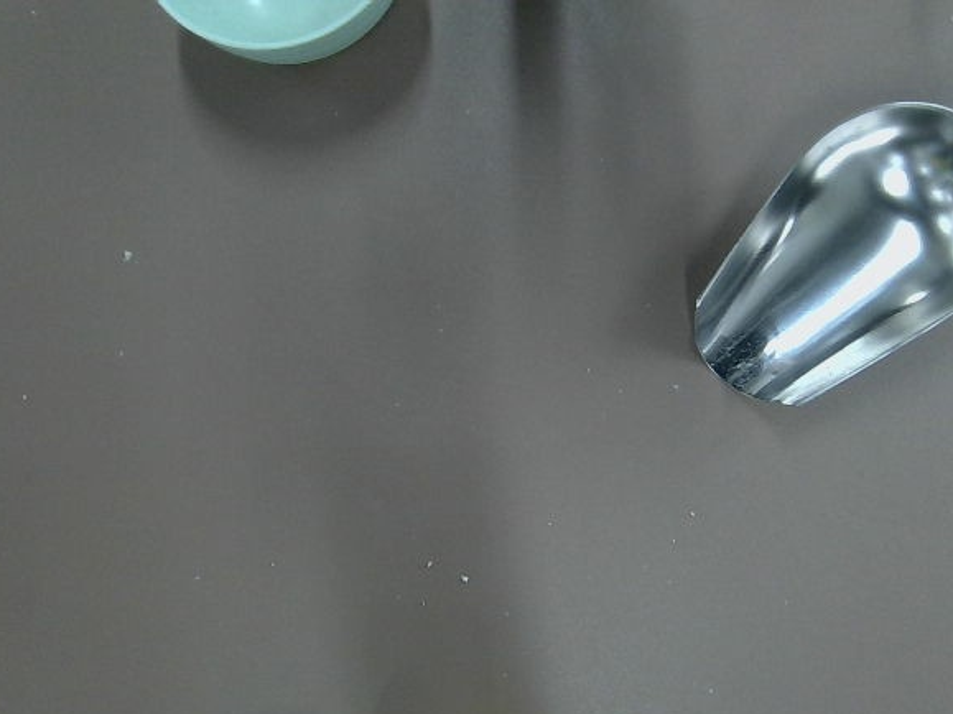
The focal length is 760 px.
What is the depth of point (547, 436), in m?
0.39
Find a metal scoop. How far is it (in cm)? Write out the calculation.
Location: (883, 234)
Edges: (812, 148), (923, 331)
Apparent size = √((923 - 812)² + (331 - 148)²) = 214 px
Physical size ≈ 9.9 cm
Distance = focal length · physical size / apparent size = 760 · 9.9 / 214 = 35.2 cm
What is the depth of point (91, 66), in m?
0.41
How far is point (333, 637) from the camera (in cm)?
39.5
